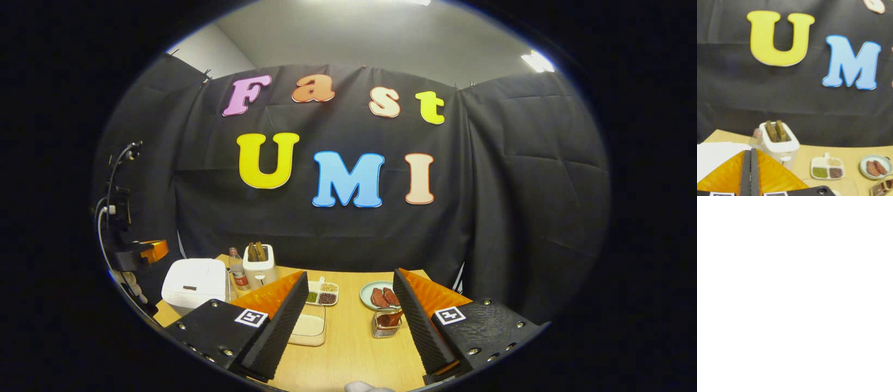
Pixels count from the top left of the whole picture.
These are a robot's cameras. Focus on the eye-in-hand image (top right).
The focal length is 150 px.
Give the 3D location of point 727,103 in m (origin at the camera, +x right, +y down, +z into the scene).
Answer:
(-0.386, 0.038, 0.794)

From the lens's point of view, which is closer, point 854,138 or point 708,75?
point 708,75

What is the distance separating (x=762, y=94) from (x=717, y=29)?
0.498 metres

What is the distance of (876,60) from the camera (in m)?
0.821

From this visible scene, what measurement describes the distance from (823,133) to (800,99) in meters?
0.307

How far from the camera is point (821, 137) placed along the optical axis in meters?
0.938

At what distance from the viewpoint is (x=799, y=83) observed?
2.678ft

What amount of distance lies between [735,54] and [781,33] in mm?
287

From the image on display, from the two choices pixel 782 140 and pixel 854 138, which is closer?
pixel 782 140

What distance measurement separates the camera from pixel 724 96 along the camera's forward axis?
2.557 ft

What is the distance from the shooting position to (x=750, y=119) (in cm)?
84.6

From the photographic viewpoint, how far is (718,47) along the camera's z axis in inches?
27.26

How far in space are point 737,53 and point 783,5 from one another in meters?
0.408

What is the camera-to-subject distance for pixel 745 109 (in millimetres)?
820

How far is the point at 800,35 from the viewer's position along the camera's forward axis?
0.735 m

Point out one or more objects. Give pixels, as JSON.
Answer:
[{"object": "wire chopstick holder", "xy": [878, 191]}, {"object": "white rice cooker", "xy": [700, 158]}]

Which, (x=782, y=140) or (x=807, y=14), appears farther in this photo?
(x=807, y=14)

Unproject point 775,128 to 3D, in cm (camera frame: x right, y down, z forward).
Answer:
(-8.6, 15.7, 66.2)
